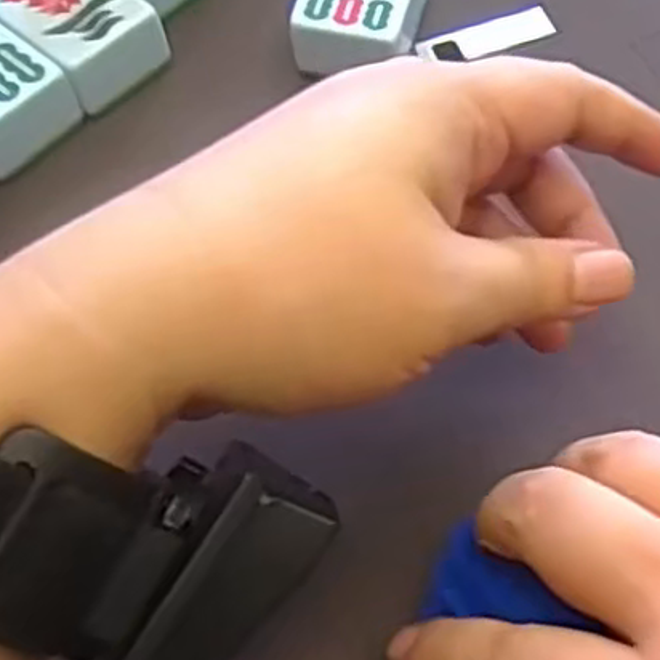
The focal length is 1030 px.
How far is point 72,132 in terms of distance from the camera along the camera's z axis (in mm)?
363

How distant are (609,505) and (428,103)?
0.094m

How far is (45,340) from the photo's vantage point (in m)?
0.191

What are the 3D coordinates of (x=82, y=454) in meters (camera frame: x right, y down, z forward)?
(-0.044, 0.022, 0.197)

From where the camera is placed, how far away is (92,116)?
1.190 ft

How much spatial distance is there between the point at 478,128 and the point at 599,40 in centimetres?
16.3

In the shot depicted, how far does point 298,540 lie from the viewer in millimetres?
234

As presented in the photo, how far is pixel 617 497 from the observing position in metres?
0.213

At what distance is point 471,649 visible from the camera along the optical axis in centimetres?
22.2

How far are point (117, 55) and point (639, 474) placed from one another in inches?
9.05

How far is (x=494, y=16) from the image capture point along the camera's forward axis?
37.6 centimetres

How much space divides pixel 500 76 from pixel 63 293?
0.350 feet

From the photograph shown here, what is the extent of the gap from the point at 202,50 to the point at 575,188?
0.171 metres

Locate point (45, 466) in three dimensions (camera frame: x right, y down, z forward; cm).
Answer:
(-4.9, 2.4, 19.3)

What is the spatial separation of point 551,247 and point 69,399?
0.374 ft

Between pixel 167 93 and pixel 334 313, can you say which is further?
pixel 167 93

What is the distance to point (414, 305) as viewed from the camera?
209 millimetres

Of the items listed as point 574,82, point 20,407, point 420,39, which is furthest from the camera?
point 420,39

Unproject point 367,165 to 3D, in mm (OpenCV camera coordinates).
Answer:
(8, -33, 209)

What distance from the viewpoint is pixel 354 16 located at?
1.132ft

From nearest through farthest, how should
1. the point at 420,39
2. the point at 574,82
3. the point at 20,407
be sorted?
the point at 20,407
the point at 574,82
the point at 420,39

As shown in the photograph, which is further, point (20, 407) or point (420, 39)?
point (420, 39)
